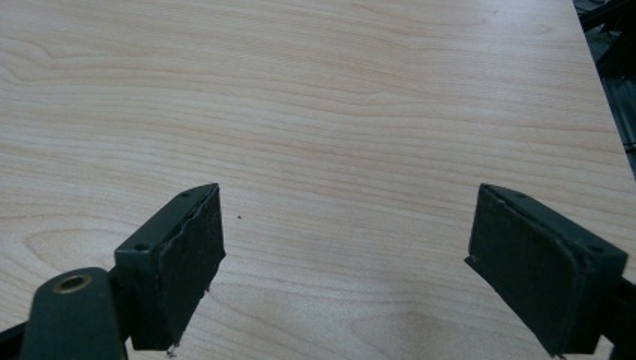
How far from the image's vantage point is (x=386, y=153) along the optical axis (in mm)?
164

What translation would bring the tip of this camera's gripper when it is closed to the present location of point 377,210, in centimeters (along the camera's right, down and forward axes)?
(1.8, 0.7, 3.4)

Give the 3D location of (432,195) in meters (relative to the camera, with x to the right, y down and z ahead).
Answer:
(0.053, 0.007, 0.150)

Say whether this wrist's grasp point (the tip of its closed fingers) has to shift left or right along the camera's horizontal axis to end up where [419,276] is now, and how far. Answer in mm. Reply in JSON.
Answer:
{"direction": "right", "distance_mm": 32}

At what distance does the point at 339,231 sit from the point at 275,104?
8.7 centimetres

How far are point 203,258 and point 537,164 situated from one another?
15.8cm

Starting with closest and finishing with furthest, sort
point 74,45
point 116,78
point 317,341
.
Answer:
1. point 317,341
2. point 116,78
3. point 74,45

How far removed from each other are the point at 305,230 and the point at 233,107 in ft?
0.291

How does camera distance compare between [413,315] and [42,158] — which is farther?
[42,158]

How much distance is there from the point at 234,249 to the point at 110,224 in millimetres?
60

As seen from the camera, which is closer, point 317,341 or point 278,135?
point 317,341

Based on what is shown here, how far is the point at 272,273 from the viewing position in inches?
5.17

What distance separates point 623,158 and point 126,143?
9.94 inches

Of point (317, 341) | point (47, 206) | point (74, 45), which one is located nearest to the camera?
point (317, 341)

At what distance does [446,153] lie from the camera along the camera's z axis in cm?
16.3

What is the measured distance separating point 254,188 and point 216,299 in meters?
0.052

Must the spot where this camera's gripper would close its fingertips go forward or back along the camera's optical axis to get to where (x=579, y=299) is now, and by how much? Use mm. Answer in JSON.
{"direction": "back", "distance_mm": 51}

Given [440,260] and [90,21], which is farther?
[90,21]

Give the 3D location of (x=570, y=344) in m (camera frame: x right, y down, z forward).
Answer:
(0.050, 0.033, 0.064)

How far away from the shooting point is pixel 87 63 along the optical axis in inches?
8.41

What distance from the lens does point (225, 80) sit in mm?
200

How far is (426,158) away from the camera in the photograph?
6.39 inches

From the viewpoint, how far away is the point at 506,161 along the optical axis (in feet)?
0.525

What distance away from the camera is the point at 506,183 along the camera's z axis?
0.153m

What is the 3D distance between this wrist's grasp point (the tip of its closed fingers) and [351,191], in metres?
0.041

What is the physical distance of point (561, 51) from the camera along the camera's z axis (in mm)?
208

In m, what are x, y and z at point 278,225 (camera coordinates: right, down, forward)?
(-0.017, 0.020, 0.143)
